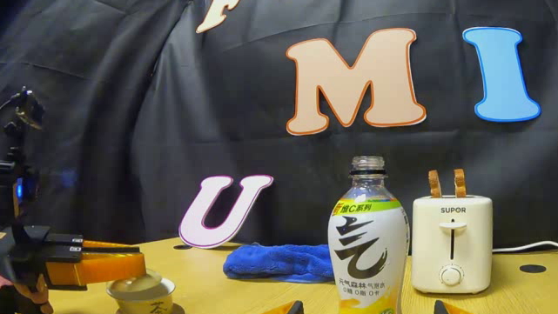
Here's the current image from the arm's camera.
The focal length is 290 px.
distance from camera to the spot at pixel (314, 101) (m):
0.764
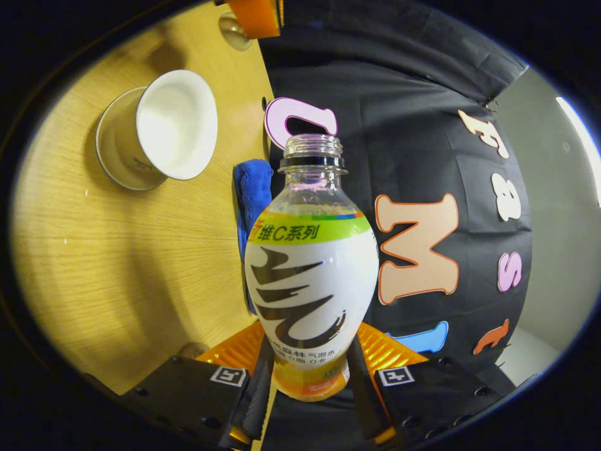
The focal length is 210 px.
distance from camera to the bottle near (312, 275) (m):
0.069
